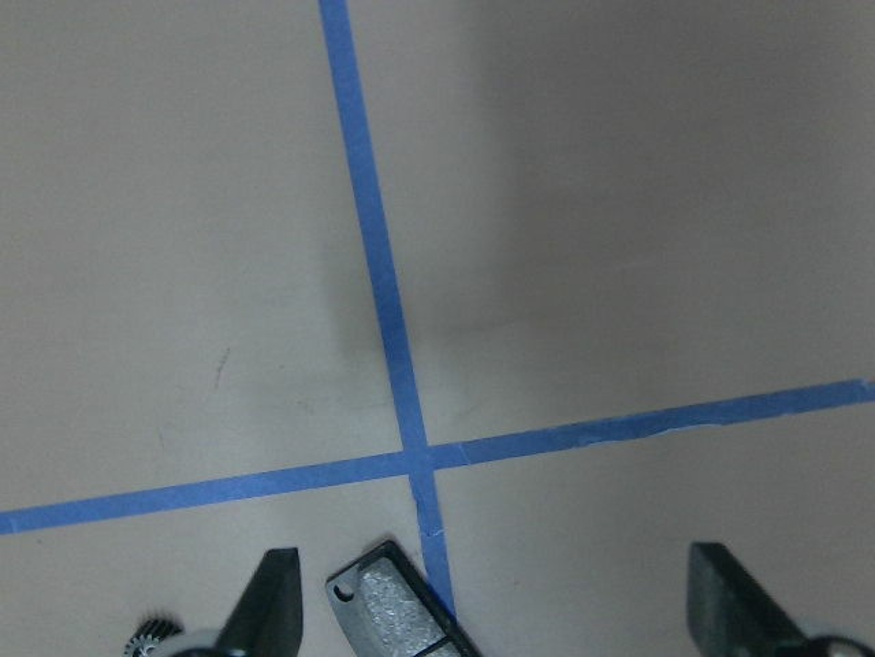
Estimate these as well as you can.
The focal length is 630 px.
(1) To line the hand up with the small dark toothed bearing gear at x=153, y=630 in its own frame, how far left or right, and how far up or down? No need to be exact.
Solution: 5 in left / 3 in down
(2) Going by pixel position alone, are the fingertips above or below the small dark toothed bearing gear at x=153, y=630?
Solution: above
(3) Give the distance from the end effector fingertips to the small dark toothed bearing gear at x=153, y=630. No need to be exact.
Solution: 7 in
